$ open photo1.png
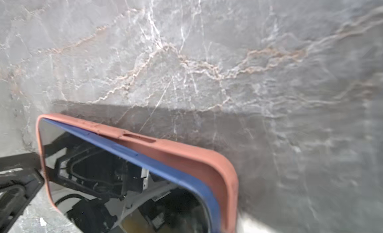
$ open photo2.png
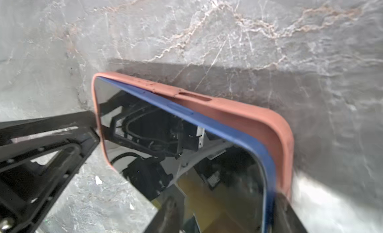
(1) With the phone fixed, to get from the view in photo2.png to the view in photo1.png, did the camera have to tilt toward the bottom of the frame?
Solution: No.
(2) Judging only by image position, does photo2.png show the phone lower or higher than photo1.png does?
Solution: Higher.
